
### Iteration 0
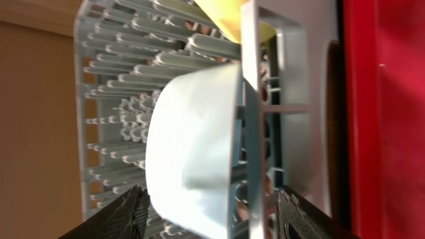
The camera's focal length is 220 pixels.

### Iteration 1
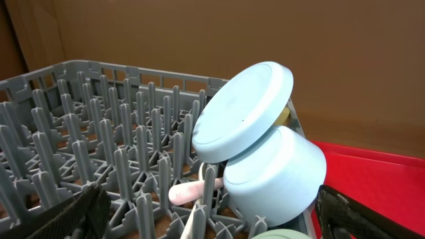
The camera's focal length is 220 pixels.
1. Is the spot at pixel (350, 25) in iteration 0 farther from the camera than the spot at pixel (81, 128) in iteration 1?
no
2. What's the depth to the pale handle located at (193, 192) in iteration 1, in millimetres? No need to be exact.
238 millimetres
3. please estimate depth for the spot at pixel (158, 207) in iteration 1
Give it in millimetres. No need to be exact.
267 millimetres
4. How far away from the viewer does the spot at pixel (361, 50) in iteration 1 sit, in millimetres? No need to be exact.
503 millimetres
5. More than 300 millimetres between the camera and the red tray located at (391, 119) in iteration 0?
no
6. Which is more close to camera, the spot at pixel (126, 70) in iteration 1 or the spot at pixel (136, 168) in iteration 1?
the spot at pixel (136, 168) in iteration 1
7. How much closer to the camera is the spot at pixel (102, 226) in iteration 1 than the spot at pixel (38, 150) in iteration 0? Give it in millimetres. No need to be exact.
463 millimetres
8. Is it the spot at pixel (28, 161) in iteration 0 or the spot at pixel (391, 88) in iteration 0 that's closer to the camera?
the spot at pixel (391, 88) in iteration 0
